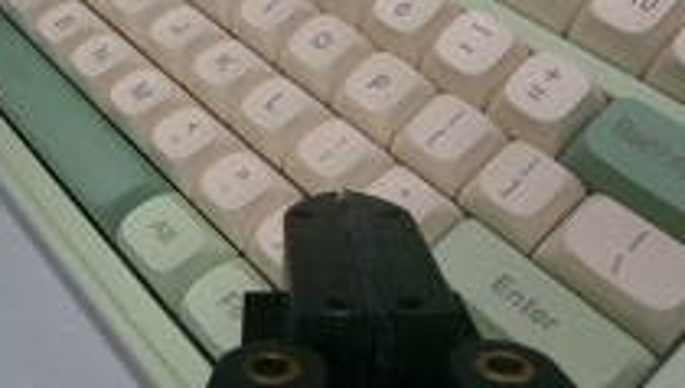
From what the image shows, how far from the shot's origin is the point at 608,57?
15.3 cm

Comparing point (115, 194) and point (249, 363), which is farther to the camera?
point (115, 194)

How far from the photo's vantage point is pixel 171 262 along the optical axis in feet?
0.461

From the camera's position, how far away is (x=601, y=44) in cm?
15.3

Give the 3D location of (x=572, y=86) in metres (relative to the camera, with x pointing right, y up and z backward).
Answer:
(0.045, 0.021, -0.144)

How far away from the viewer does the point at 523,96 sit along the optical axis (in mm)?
146

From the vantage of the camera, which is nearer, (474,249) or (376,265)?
(376,265)

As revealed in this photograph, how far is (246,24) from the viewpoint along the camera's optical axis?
0.174 m

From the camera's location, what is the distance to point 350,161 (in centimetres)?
14.6

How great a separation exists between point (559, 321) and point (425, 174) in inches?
1.57

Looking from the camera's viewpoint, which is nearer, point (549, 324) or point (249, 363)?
point (249, 363)

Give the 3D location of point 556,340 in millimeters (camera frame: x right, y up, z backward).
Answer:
(35, -25, -122)

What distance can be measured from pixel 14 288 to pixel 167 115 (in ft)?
0.202

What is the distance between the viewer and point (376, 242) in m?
0.092

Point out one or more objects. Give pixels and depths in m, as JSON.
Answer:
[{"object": "keyboard", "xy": [275, 60], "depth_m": 0.170}]

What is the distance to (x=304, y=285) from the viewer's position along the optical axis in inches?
3.22

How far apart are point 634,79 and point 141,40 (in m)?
0.116

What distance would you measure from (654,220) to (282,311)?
0.079 m
